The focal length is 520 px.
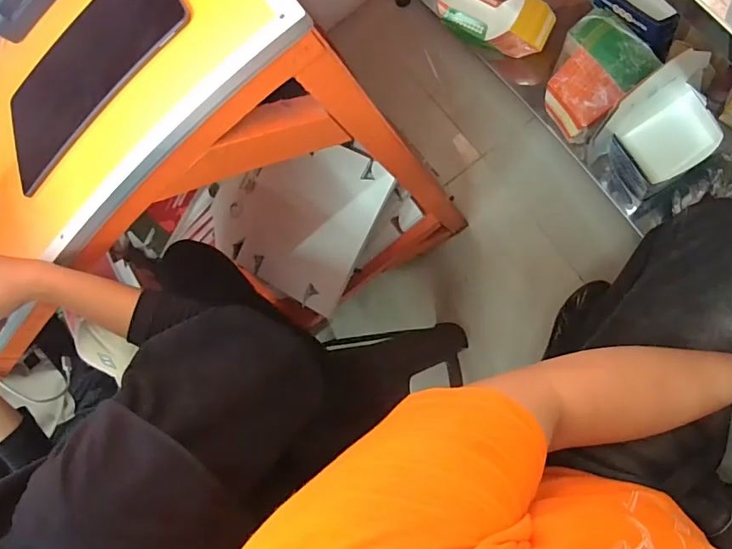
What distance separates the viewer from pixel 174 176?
44.5 cm

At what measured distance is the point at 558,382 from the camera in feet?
1.32

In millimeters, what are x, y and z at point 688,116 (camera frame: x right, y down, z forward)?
(578, -285, 775)

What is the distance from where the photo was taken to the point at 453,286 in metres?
1.20

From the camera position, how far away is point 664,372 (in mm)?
421

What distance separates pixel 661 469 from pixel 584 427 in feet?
0.41

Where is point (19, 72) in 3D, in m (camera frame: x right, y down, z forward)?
(-0.443, -0.237, 0.506)

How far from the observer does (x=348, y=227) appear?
3.001 feet

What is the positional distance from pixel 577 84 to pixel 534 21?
168 mm

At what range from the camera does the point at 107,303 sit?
418mm

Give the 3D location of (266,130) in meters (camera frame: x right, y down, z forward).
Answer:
(-0.097, -0.134, 0.474)

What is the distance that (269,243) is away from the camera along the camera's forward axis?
972mm

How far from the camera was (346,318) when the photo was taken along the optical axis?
4.155ft

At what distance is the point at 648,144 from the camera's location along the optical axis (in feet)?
2.69
